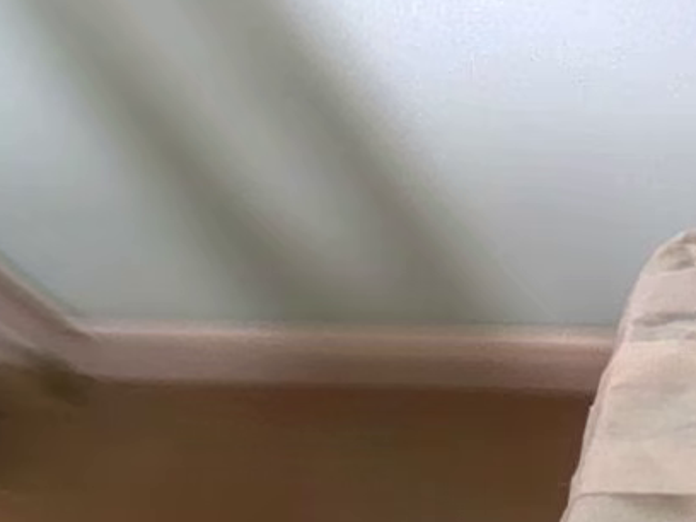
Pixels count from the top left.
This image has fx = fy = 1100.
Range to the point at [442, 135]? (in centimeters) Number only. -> 69.2
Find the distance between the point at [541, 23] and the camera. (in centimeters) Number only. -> 58.4
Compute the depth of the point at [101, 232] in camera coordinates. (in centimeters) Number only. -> 91.0
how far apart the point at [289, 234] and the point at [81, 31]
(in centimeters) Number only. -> 21.7
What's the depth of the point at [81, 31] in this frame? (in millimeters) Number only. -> 693
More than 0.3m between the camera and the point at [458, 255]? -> Yes.
